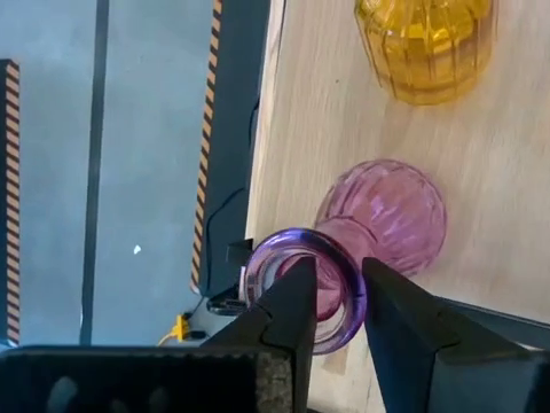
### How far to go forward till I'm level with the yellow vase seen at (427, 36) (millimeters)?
59 mm

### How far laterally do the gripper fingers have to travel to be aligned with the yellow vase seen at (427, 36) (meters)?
right 0.035 m

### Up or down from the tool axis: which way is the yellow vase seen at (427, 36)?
up

